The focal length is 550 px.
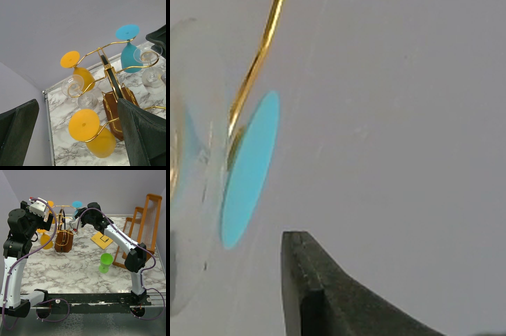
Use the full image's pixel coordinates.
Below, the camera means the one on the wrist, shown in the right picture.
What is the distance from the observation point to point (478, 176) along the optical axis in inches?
16.39

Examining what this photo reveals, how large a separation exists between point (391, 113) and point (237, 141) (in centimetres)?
22.9

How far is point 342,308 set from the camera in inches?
3.58

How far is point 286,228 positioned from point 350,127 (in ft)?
0.300

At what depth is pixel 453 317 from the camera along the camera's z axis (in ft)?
1.356

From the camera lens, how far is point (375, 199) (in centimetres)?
42.2

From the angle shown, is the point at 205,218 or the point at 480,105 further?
the point at 480,105

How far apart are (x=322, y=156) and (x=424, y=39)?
11.5 cm

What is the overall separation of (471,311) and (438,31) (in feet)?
0.675

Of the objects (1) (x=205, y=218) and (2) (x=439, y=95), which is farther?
(2) (x=439, y=95)

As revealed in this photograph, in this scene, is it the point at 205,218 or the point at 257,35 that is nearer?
the point at 205,218

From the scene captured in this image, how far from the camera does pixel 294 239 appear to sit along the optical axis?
13.5 centimetres

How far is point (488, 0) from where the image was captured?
0.421 metres

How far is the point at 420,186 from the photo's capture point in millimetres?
420

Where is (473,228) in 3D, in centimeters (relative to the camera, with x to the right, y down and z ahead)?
(9.6, 4.3, 41.5)

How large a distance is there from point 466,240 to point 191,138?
32.1cm

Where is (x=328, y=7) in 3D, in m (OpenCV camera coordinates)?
(-0.008, -0.124, 0.430)

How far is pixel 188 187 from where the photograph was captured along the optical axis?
0.419 ft

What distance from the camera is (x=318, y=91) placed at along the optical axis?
0.429 meters

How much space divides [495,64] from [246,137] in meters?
0.260

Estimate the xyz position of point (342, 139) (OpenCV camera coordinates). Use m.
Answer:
(0.002, -0.021, 0.426)
